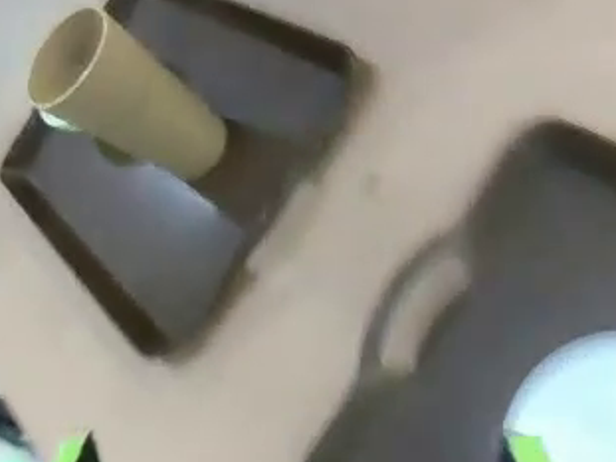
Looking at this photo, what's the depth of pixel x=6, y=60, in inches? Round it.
109 in.
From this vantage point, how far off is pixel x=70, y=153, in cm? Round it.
71 cm.
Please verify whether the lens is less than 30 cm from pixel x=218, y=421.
No.
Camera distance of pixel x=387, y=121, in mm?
514 mm.
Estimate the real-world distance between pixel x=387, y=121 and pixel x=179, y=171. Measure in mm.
179 mm.
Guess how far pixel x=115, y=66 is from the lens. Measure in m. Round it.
0.48 m.
